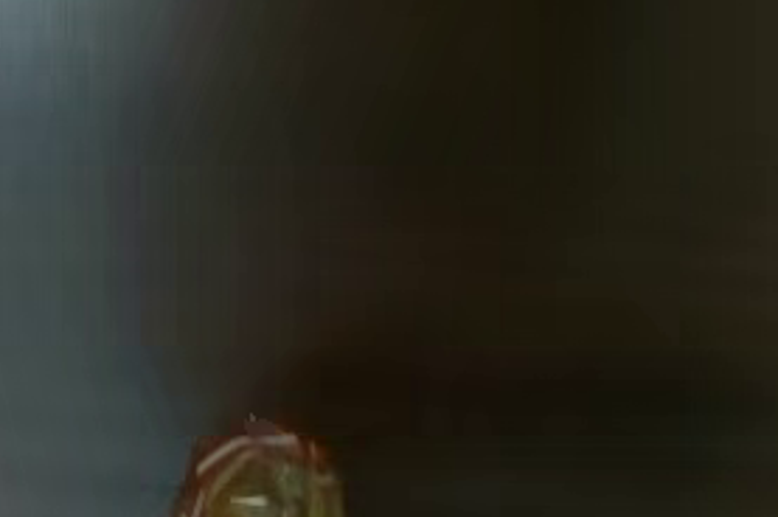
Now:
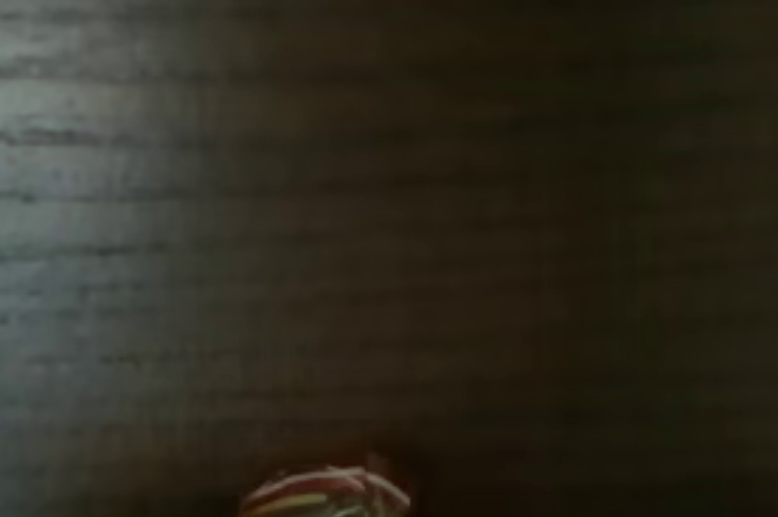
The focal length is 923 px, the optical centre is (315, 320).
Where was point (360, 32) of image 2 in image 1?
out of view
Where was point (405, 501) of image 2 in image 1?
moved
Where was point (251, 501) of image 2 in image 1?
moved
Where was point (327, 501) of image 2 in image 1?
moved
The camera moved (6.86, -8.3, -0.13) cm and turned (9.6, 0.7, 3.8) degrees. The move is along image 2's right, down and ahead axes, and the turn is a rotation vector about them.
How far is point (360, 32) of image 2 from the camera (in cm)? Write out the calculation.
Same point in image 1: out of view, so can't triangulate
Depth by eye ≈ 8.9 cm
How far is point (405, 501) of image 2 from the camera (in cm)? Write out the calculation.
Same point in image 1: it moved, so can't triangulate
Depth by eye ≈ 9.6 cm
